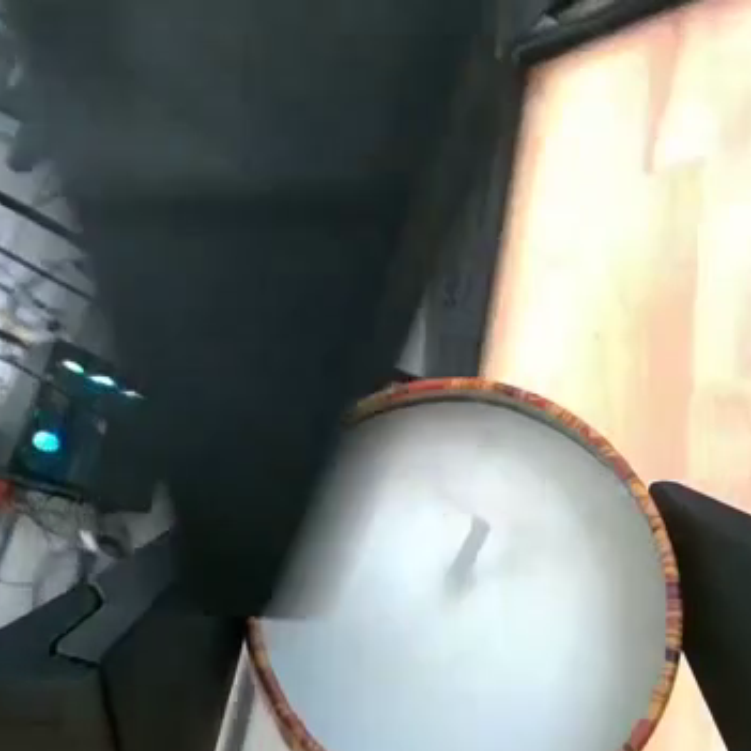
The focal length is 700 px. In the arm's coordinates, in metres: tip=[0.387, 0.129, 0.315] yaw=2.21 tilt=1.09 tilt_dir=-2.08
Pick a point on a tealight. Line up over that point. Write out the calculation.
Tealight: at (461, 574)
Going straight down, the gripper lands at: (443, 513)
Gap right in the picture: about 0.005 m
Gap up in the picture: about -0.013 m
Picture right, in the arm's axes = (cos(yaw), sin(yaw)) = (cos(2.21), sin(2.21)) = (-0.597, 0.803)
Picture up, in the arm's axes = (-sin(yaw), cos(yaw)) = (-0.803, -0.597)
Move = gap right * picture right + gap up * picture up = 0.005 * (-0.597, 0.803) + (-0.013) * (-0.803, -0.597) = (0.007, 0.012) m
Target = tip + move = (0.387, 0.129) + (0.007, 0.012) = (0.394, 0.141) m
Length of the move = sqrt(0.007^2 + 0.012^2) = 0.014 m
Lined up before the move (within 0.02 m)? 0.014 < 0.02, so yes
